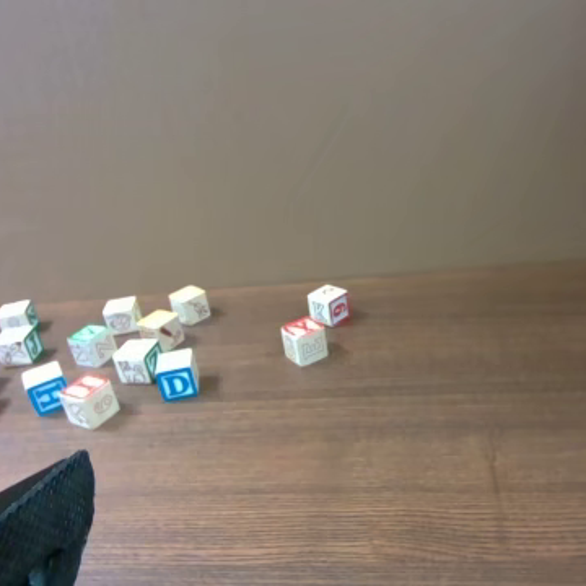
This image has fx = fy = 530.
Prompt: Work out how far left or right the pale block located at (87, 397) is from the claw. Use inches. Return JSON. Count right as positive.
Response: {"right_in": -8.2}

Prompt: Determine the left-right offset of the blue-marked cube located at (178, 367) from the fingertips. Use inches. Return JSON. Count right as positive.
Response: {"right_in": -5.6}

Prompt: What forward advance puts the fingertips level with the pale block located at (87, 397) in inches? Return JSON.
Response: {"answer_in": 10.6}

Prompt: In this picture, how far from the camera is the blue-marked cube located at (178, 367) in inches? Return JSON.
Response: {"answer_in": 17.2}

